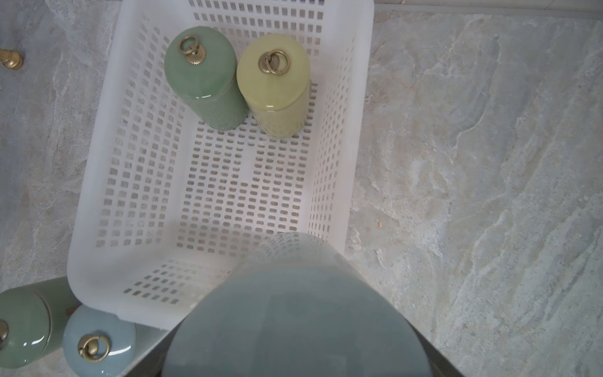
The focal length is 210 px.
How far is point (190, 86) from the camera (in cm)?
23.1
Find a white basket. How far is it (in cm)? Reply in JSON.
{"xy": [189, 190], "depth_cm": 32.3}
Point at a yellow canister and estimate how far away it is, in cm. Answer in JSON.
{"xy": [273, 68], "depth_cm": 21.8}
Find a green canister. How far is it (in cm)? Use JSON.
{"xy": [199, 64], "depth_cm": 22.8}
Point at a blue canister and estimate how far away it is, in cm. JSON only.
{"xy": [99, 338], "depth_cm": 21.5}
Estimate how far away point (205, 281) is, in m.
0.27
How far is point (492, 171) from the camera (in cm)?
29.6
